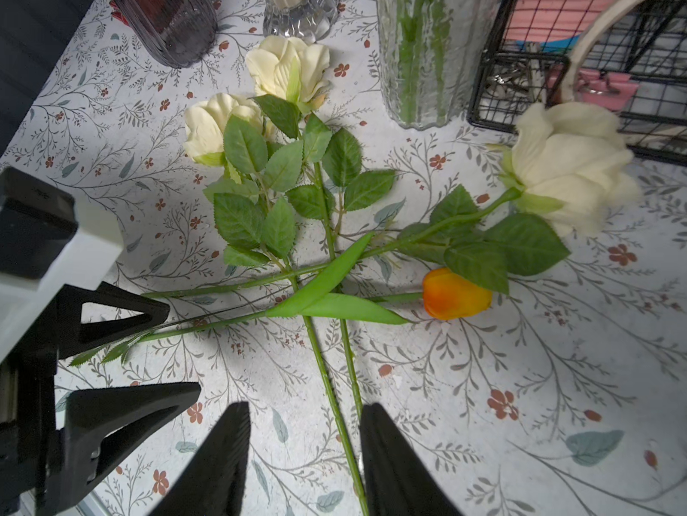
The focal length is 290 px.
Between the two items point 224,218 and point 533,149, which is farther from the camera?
point 224,218

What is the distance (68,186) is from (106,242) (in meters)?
0.375

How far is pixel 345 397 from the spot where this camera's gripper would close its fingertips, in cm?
15.2

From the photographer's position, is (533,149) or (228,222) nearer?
(533,149)

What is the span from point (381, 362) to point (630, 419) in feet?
0.497

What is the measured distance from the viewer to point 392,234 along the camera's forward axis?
259mm

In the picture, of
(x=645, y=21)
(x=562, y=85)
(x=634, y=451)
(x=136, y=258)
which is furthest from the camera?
(x=136, y=258)

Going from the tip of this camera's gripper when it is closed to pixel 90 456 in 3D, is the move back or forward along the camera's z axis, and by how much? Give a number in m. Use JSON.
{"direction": "forward", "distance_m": 0.037}

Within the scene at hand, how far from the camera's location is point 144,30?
30.3cm

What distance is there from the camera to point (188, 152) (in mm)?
278

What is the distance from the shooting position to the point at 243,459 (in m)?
0.088

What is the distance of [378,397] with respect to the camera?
23.2cm

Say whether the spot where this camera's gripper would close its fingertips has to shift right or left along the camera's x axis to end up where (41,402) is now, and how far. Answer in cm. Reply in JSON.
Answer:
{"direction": "left", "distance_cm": 14.8}

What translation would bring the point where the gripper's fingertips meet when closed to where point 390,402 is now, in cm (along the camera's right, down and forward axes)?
(4.6, 5.5, 13.5)

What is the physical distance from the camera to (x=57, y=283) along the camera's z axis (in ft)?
0.371

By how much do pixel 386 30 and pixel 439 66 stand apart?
4.4 cm

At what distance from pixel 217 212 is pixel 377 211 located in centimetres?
14.9

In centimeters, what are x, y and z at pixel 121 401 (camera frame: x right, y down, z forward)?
(-12.1, 7.3, 14.4)

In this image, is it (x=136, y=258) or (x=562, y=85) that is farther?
(x=136, y=258)

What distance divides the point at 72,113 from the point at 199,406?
0.455m

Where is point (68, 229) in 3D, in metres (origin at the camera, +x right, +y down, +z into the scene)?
(-0.115, -0.011, 0.106)

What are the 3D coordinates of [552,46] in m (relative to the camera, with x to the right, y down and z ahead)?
(0.171, -0.163, 0.261)

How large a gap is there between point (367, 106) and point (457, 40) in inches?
4.28

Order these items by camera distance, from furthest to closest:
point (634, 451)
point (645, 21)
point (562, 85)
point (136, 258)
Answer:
point (136, 258)
point (645, 21)
point (562, 85)
point (634, 451)

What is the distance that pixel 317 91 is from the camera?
0.305 metres

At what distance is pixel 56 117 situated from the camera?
1.293 feet

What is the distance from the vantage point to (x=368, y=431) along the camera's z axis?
7.9 cm
